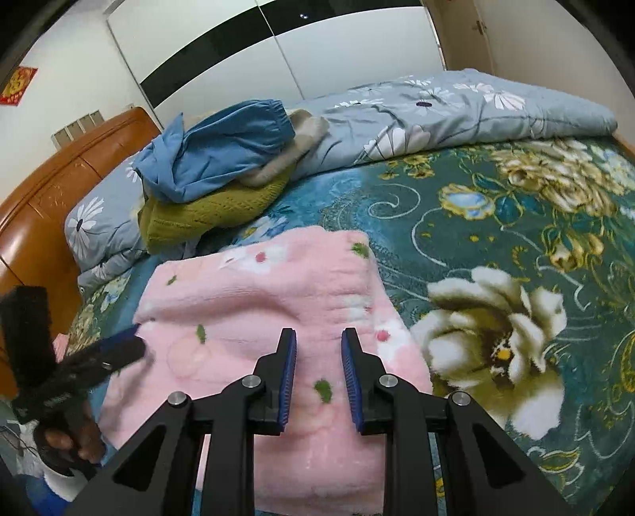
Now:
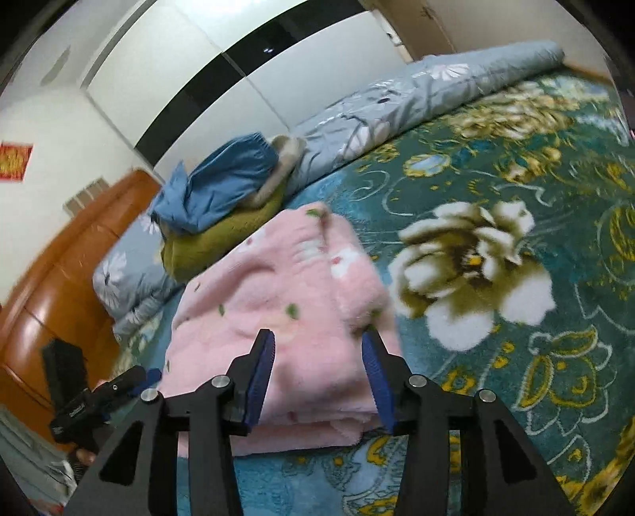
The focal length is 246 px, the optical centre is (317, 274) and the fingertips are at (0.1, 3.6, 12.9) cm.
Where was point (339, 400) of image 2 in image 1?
[355, 502]
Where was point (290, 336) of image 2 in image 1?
[316, 422]
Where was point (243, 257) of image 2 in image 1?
[249, 280]
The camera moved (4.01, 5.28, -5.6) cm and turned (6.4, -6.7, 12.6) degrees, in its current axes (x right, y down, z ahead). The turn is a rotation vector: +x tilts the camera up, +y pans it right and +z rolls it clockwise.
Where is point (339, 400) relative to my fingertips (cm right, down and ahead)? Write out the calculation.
Same point in image 1: (355, 502)
Lens distortion: too large to triangulate
Estimated depth ≈ 12.2 cm
Right of the camera ≈ 1.2 cm
Down from the camera ≈ 6.9 cm
From the fingertips = (right, down, depth) − fingertips = (1.2, 6.9, 12.2) − (0.1, 3.6, 12.9) = (1.1, 3.3, -0.7) cm
Would the fingertips close on that exact spot? no
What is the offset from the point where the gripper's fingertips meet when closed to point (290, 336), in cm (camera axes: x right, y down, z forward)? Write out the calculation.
Same point in image 1: (316, 422)
Lens distortion: too large to triangulate
Estimated depth ≈ 14.9 cm
Right of the camera = (x − centre x) × depth / focal length = (290 − 317) × 14.9 / 246 = -1.6 cm
Down from the camera = (y − centre y) × depth / focal length = (336 − 274) × 14.9 / 246 = 3.8 cm
From the fingertips = (right, down, depth) − fingertips = (-1.6, 3.8, 14.9) − (0.1, 3.6, 12.9) = (-1.7, 0.2, 2.0) cm
Would the fingertips close on that exact spot? no
